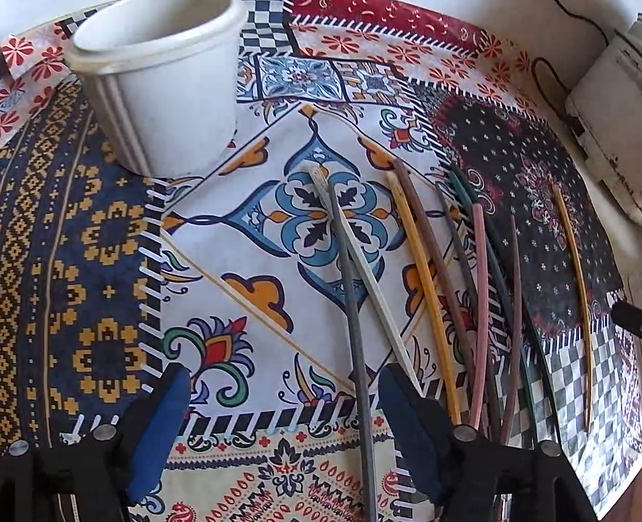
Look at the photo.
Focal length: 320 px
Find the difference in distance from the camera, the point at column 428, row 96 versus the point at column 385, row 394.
~16.7 cm

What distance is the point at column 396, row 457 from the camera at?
~14.1 cm

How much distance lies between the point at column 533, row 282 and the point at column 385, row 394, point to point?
~18.1 cm

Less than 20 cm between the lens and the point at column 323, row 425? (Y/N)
Y

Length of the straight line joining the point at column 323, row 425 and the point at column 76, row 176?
~21.1 cm

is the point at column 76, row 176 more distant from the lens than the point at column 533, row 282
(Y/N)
N

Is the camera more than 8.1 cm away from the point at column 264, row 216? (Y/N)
Y

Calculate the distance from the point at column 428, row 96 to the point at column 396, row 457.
~29.2 cm

